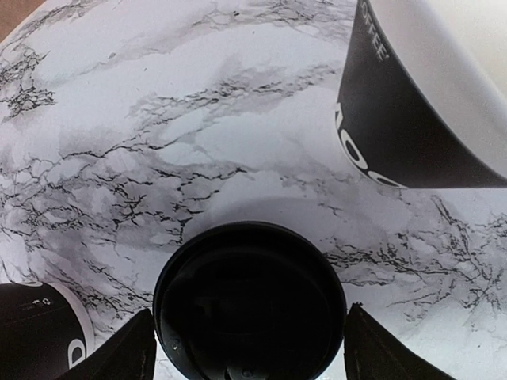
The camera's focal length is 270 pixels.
Q1. Pushing the black round lid in a straight line until it touches the black cup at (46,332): which way does the black round lid travel in the camera's view, right or left?
A1. left

Q2. Is it false that the black cup sits left of the photo's centre?
A2. no

